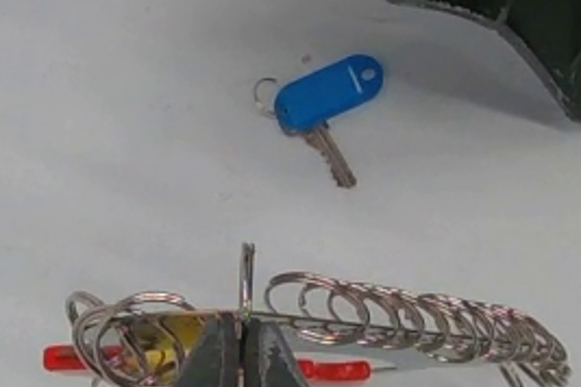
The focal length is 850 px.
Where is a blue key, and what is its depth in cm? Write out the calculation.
Location: (342, 88)
Opposite edges: (278, 117), (382, 67)
Span in pixels = sqrt((382 - 278)^2 + (117 - 67)^2) = 115 px
True span ≈ 4.9 cm
Distance from the camera = focal length * true span / span in pixels = 850 * 4.9 / 115 = 36.2 cm
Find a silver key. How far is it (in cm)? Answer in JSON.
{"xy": [318, 138], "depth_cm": 36.1}
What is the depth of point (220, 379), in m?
0.114
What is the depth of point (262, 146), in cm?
37.0
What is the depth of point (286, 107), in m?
0.364
